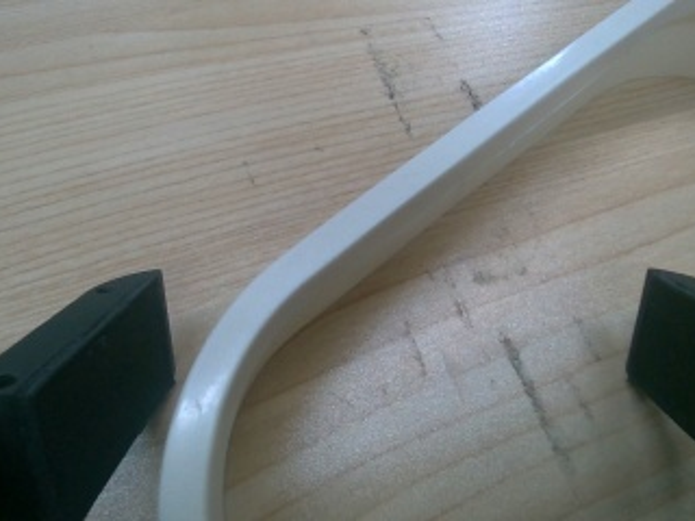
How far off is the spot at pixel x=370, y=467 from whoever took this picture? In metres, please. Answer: That's 0.089 metres.
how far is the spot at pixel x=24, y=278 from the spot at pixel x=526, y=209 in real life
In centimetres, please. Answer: Just about 11.8 centimetres.
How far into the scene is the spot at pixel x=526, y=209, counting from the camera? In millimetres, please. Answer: 114 millimetres or so.
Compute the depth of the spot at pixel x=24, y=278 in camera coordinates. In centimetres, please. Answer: 10.7 centimetres, roughly.
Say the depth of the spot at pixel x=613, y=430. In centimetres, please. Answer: It's about 9.2 centimetres away.
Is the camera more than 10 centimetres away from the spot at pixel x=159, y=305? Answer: No.
